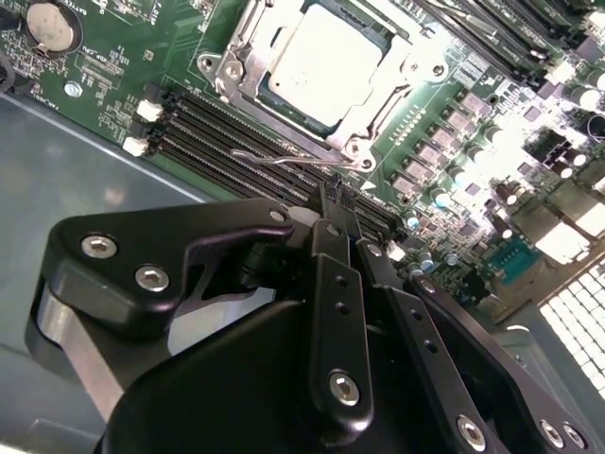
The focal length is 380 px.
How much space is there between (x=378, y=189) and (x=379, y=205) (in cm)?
1.0

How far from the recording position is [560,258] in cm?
19.3

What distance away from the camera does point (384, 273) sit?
116 mm

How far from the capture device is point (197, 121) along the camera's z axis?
18.8 centimetres

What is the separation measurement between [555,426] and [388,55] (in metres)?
0.15

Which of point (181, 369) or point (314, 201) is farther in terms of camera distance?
point (314, 201)

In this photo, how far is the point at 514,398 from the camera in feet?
0.28

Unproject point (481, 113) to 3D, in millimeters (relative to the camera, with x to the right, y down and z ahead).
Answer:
(90, -55, 185)

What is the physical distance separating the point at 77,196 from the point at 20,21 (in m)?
0.09

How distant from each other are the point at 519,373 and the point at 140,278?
0.09m

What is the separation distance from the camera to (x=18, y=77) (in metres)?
0.18

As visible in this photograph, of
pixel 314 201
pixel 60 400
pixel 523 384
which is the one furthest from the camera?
pixel 60 400

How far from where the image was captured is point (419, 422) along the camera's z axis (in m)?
0.07

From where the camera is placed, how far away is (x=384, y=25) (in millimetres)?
164

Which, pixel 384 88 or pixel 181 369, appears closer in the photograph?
pixel 181 369

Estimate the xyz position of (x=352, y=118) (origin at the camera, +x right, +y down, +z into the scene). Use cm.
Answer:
(2.5, -5.1, 18.1)

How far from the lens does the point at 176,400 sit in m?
0.06
